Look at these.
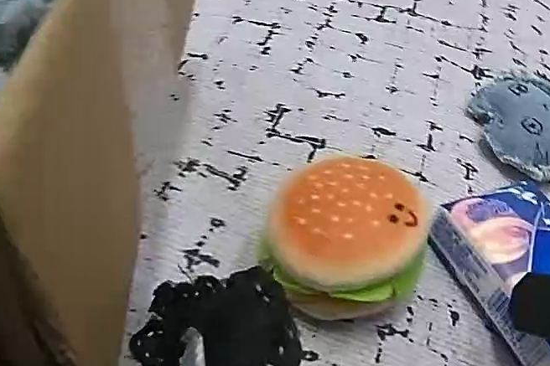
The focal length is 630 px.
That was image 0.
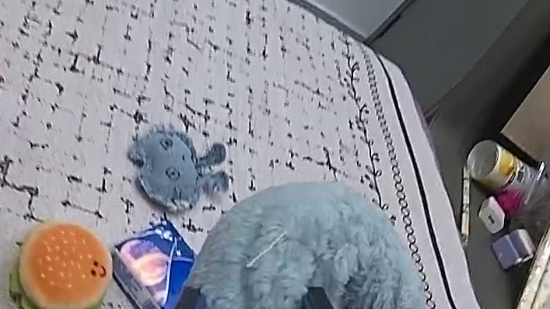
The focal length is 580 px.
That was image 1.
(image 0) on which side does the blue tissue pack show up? Right
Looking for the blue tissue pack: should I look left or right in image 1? Left
